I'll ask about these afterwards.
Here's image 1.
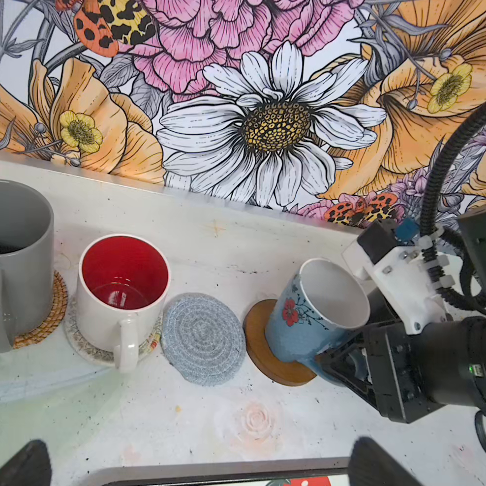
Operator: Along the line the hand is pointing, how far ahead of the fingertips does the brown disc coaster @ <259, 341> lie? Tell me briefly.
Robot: 26.2 centimeters from the fingertips.
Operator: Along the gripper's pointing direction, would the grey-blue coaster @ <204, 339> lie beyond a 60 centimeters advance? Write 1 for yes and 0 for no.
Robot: 0
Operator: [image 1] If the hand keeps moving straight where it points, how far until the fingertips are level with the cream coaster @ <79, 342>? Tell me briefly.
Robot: About 20.8 centimeters.
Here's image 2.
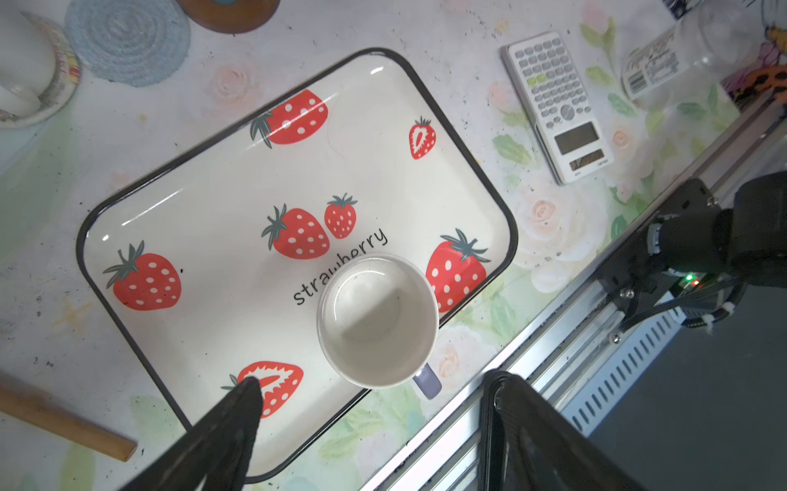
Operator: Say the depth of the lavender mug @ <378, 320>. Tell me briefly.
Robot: Approximately 27.2 centimeters.
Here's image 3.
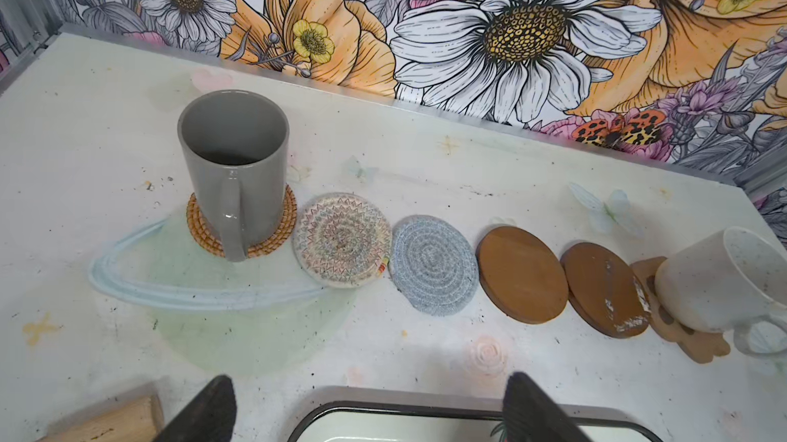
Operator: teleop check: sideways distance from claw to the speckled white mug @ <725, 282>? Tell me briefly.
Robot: About 36.7 centimeters right.
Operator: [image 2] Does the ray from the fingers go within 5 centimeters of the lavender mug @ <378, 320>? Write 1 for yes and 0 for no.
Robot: 0
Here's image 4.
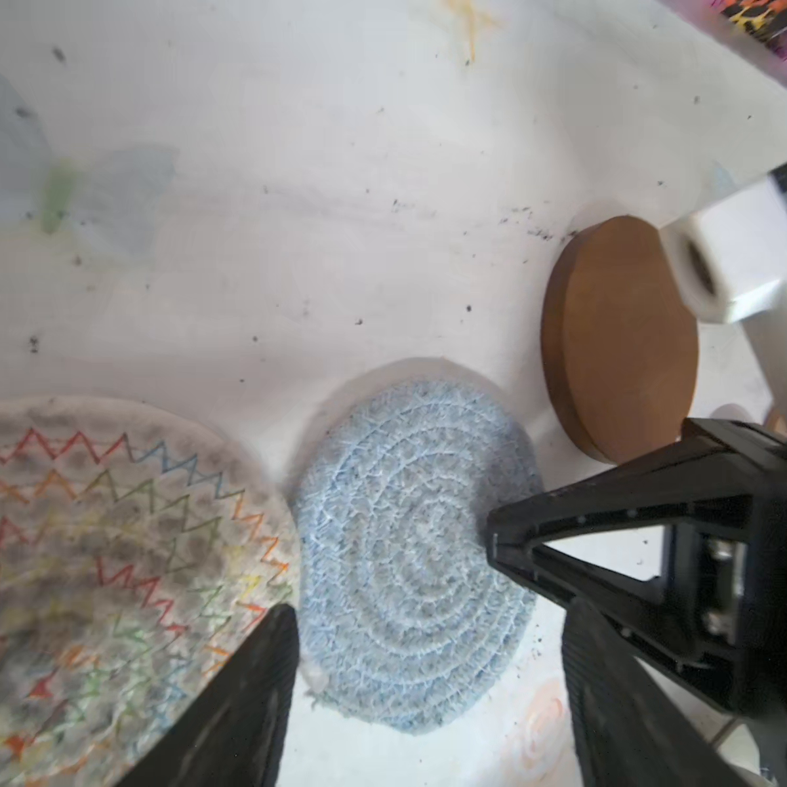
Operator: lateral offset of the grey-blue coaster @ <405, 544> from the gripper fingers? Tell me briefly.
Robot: Should be 0.8 centimeters left.
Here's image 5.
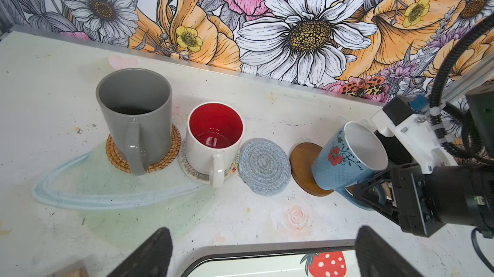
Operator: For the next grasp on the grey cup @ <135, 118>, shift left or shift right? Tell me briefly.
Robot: left
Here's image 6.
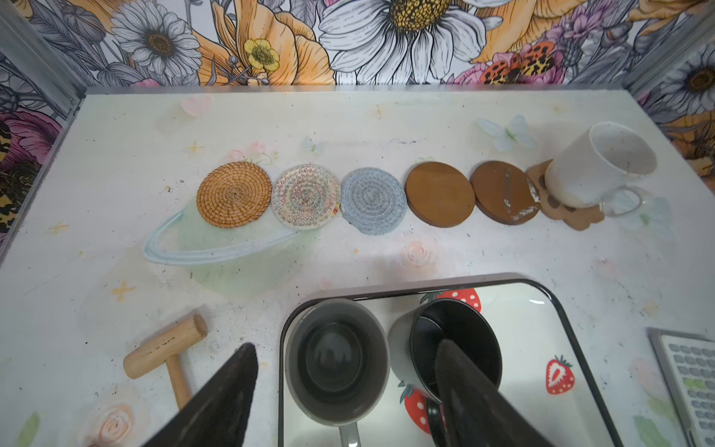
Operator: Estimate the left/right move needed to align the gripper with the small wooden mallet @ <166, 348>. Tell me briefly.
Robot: From here, 19.0 centimeters left.
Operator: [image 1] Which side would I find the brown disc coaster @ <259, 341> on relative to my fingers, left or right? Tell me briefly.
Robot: right
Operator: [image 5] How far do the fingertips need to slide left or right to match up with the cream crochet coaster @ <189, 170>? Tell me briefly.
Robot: Close to 11.9 centimeters left.
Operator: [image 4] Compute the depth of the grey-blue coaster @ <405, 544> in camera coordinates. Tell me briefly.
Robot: It's 14.0 centimeters away.
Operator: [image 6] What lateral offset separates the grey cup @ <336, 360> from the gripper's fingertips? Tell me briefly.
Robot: 1.1 centimeters left, more or less.
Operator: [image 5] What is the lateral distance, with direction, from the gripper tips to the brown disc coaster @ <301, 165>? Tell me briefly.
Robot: It's 7.6 centimeters right.
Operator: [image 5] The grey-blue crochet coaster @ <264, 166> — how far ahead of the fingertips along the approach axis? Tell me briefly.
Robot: Roughly 24.8 centimeters.
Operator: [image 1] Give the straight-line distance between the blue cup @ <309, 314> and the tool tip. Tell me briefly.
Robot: Around 24.9 centimeters, I'd say.
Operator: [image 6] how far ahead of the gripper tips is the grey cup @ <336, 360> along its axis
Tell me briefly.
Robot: Close to 12.4 centimeters.
